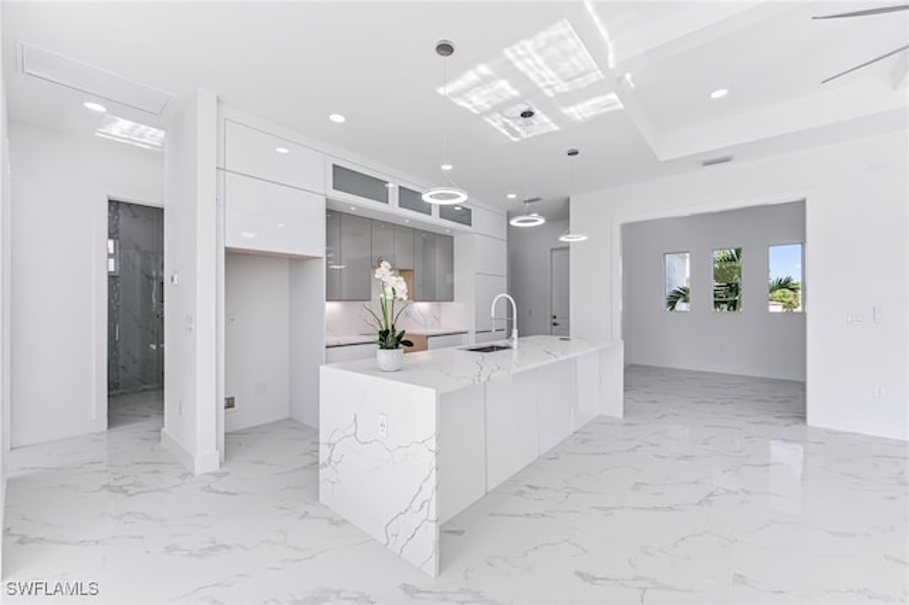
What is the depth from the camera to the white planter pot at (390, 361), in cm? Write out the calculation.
Opposite edges: (376, 360), (403, 360)
True size across the view ≈ 16.1 cm
Size in the image = 403 - 376 = 27 px
Focal length ≈ 400 px
Distance from the camera = focal length × true size / size in the image = 400 × 16.1 / 27 = 238.5 cm
